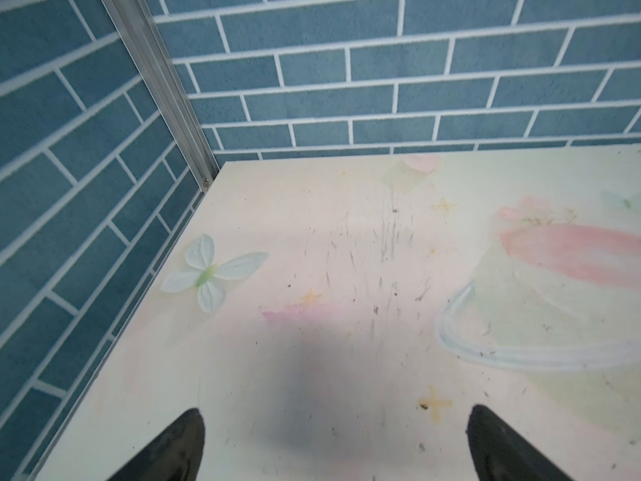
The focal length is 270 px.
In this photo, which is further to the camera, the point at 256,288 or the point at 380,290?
the point at 256,288

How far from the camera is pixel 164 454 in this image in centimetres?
7.1

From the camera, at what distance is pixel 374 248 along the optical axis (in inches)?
11.79

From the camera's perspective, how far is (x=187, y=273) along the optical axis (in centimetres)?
31.5

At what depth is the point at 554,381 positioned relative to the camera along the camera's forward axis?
0.613 ft

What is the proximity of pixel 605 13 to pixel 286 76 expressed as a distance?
36.4 centimetres

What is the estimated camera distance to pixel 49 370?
0.259 meters

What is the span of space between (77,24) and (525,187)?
0.530 meters

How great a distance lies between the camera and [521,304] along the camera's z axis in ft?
0.760

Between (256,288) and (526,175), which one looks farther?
(526,175)

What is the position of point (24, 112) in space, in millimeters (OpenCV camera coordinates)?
(-258, -104, 260)

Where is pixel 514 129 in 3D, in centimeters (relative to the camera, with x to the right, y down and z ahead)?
(27.8, -14.6, 38.5)

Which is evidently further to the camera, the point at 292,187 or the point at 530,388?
the point at 292,187

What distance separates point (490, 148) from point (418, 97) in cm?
13.7

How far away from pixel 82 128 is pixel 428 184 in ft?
1.310

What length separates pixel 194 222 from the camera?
1.231ft

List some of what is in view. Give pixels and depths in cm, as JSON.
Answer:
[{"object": "printed mat", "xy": [375, 250], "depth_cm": 29.8}]

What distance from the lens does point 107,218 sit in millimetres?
327
